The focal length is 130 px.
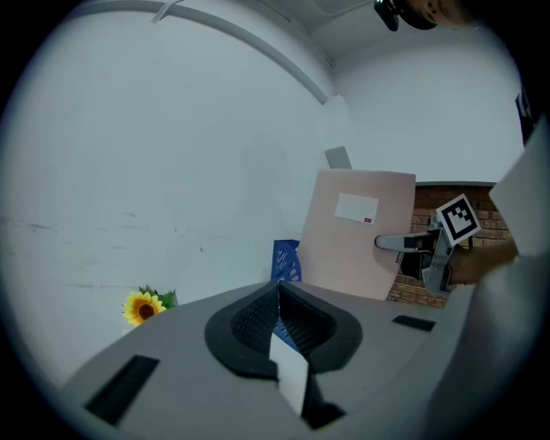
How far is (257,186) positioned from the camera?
47.5cm

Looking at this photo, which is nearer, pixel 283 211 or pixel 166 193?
pixel 166 193

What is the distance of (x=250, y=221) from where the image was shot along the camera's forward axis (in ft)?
1.504

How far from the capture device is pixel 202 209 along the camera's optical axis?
1.165 feet

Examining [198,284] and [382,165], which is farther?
[382,165]

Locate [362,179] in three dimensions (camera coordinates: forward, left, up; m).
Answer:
(0.246, -0.189, 0.087)

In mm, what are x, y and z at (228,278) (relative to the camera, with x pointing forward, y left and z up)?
(403, 161, -204)

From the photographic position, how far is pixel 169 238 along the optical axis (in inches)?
11.63

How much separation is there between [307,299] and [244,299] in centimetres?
4.0

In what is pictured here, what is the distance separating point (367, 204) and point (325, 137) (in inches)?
31.22

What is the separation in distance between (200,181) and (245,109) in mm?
350

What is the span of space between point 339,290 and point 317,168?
2.243ft

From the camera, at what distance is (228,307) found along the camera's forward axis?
2.52 inches

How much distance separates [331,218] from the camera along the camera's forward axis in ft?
0.925

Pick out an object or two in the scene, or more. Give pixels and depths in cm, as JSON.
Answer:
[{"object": "file holder", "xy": [287, 258], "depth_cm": 33.4}]

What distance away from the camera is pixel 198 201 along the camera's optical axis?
0.348 meters

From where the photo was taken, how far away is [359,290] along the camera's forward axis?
8.68 inches

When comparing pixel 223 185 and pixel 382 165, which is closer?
pixel 223 185
